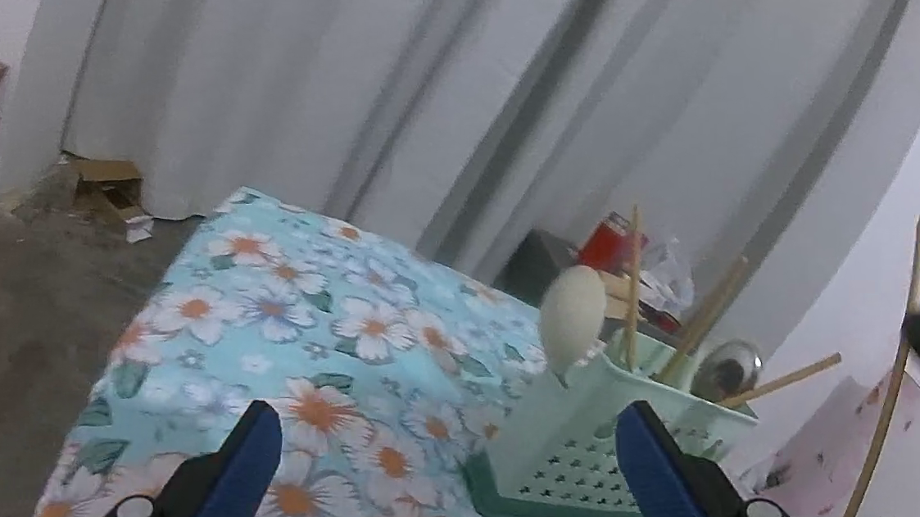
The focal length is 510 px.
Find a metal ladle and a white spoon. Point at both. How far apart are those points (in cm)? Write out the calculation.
Metal ladle: pixel (730, 365), depth ≈ 32.0 cm
White spoon: pixel (572, 315), depth ≈ 28.6 cm
Gap across the image ≈ 13.9 cm
Depth gap = 32.0 − 28.6 = 3.4 cm
Distance = √(gap across the image² + depth gap²) = √(13.9² + 3.4²) = 14.3 cm
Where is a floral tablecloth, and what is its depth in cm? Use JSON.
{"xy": [296, 352], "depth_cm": 33.3}
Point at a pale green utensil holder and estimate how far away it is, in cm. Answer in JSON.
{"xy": [599, 442], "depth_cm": 29.7}
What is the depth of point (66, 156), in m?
1.12
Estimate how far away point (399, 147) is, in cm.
117.5
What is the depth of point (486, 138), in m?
1.20
